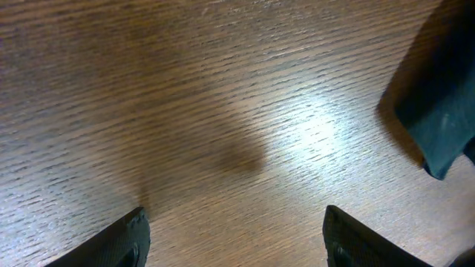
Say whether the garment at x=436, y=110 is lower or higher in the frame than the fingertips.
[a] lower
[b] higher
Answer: [b] higher
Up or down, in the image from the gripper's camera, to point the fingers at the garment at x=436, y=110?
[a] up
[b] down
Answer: [a] up
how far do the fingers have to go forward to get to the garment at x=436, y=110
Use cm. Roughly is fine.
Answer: 4 centimeters
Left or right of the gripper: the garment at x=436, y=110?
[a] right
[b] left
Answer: [a] right
